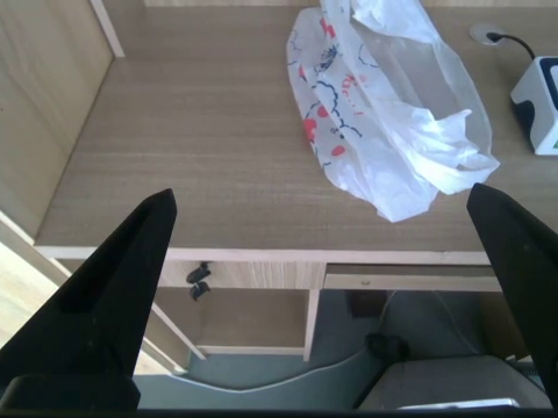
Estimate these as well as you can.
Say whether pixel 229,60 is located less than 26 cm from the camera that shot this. No.
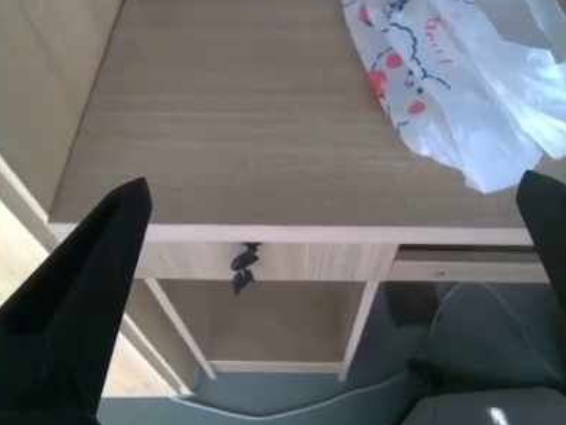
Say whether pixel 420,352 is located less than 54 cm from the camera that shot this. No.
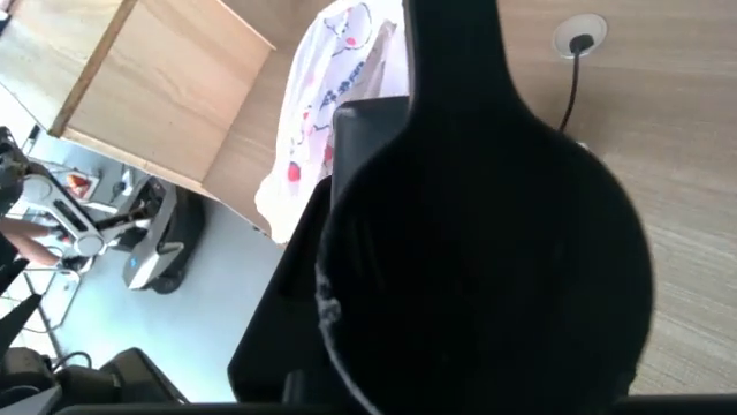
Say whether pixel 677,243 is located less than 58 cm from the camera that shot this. Yes.
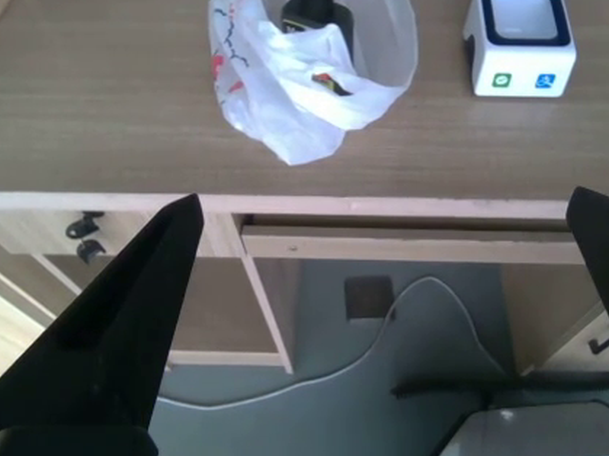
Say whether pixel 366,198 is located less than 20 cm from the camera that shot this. No.
